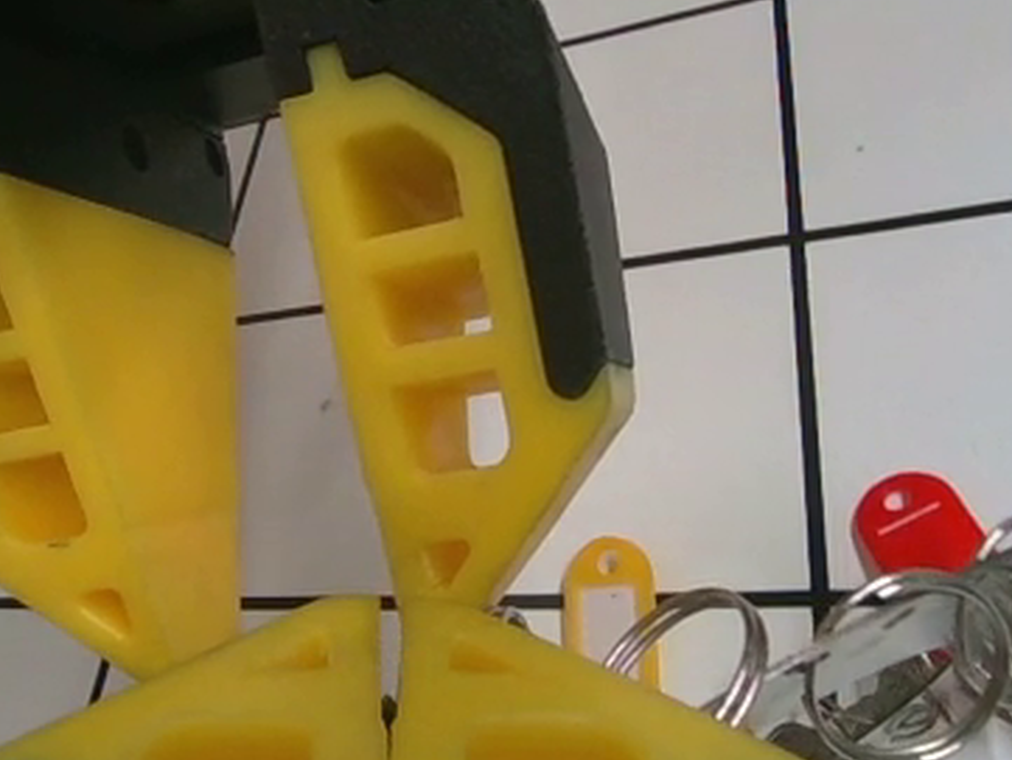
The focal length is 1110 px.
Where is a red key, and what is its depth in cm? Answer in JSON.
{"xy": [915, 525], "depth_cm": 23.7}
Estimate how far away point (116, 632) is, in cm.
12.0
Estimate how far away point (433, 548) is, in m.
0.111
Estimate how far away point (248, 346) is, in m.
0.376
